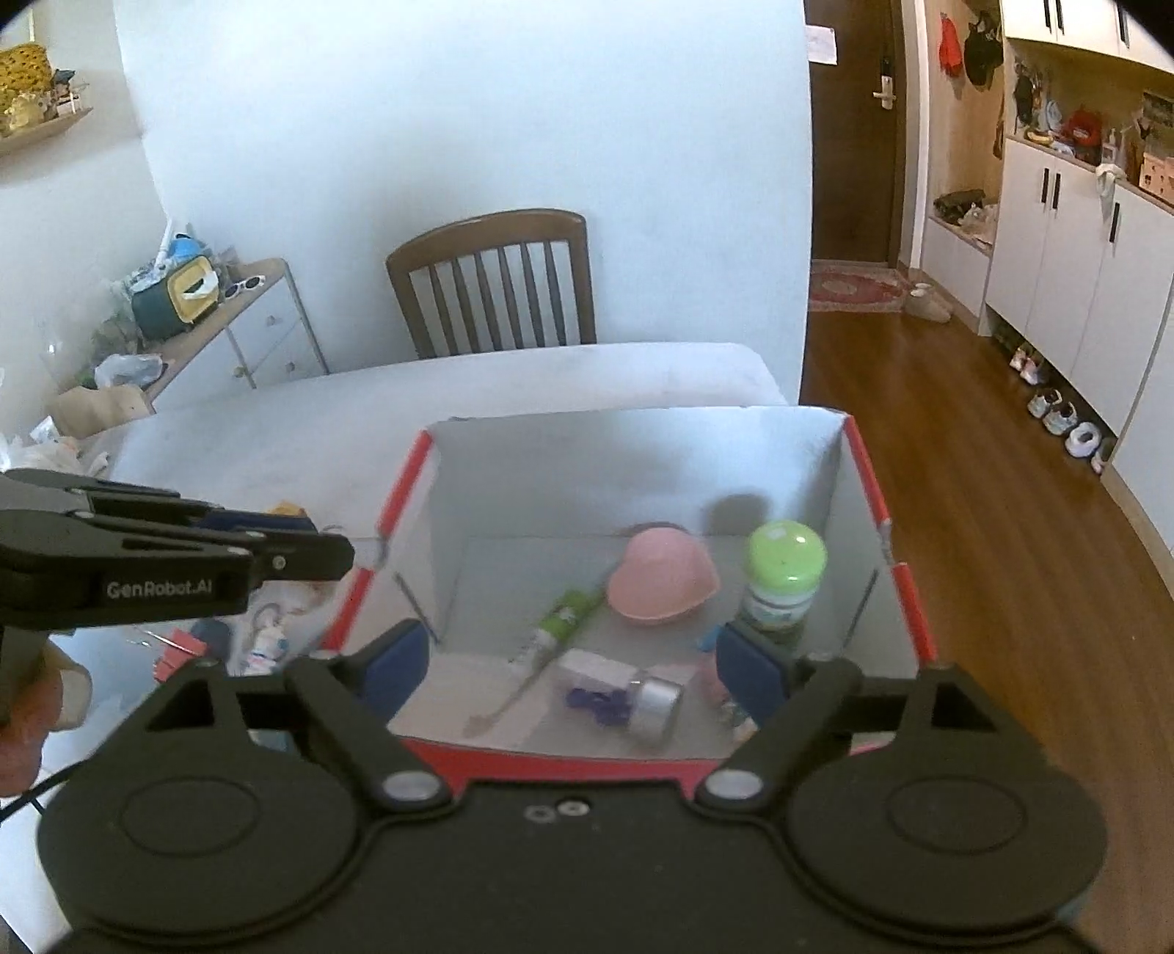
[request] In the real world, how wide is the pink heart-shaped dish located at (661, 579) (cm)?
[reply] 6.4 centimeters
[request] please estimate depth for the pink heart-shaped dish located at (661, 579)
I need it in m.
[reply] 0.347 meters
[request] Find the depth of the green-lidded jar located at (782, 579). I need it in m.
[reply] 0.266 meters
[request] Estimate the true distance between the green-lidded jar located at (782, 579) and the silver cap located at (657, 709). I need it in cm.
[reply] 9.3 centimeters
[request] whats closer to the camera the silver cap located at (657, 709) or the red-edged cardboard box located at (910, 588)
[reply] the red-edged cardboard box
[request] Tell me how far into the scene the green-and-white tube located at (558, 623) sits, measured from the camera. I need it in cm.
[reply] 33.9 centimeters
